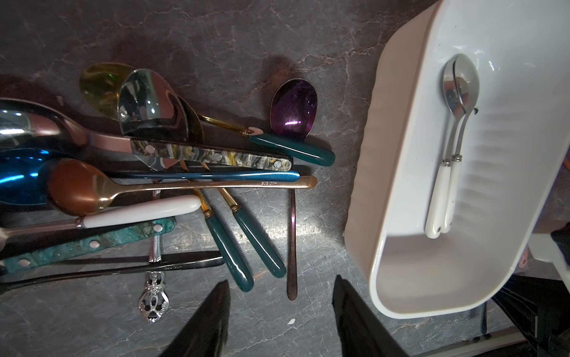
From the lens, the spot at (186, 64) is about 0.15 m away.
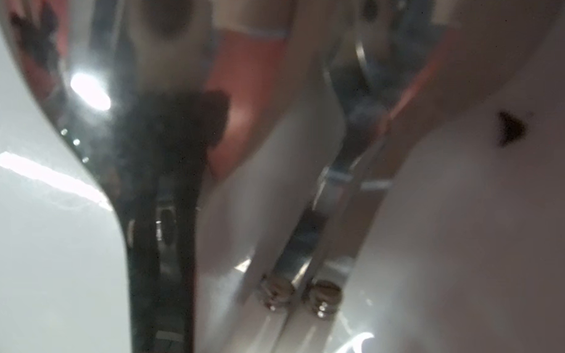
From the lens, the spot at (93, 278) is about 0.11 m away.
